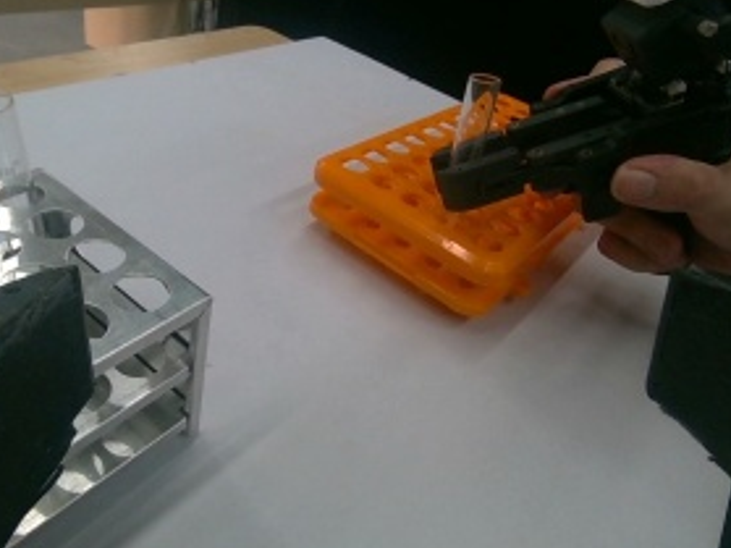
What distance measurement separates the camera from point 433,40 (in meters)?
1.246

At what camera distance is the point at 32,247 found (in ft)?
0.595

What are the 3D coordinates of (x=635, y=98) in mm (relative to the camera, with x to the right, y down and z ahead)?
(125, -82, 278)

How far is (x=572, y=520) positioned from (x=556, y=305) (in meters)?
0.147

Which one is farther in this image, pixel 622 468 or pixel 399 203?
pixel 399 203

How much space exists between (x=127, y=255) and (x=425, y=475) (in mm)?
150

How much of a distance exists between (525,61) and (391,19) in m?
0.345

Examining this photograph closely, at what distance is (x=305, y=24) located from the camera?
4.727 feet

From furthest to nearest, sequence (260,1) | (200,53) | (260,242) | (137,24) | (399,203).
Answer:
1. (137,24)
2. (260,1)
3. (200,53)
4. (260,242)
5. (399,203)

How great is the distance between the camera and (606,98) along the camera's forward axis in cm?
30.2

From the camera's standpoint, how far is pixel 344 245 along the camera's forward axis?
0.355 meters

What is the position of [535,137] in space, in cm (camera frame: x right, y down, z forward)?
(8.7, -7.0, 30.4)

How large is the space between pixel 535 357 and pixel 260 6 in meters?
1.355

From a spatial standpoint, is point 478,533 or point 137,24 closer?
point 478,533

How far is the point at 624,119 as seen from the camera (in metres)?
0.286

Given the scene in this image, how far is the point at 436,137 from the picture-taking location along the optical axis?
0.394 meters

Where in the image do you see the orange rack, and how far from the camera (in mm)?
(407, 224), 306 mm

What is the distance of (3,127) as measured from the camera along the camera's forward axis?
17.9 cm
